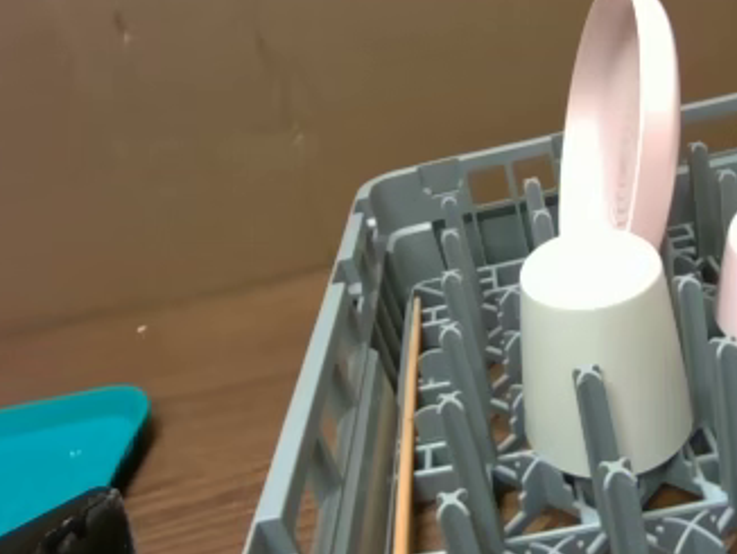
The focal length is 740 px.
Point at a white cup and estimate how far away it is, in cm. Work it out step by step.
Location: (600, 322)
Endpoints: (522, 358), (678, 346)
Apparent size = √((678 − 522)² + (358 − 346)²) = 156 px
Physical size ≈ 6.2 cm
Distance = focal length × physical size ÷ apparent size = 740 × 6.2 ÷ 156 = 29.4 cm
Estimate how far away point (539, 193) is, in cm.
49.6
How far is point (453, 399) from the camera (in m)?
0.277
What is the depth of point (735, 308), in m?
0.336
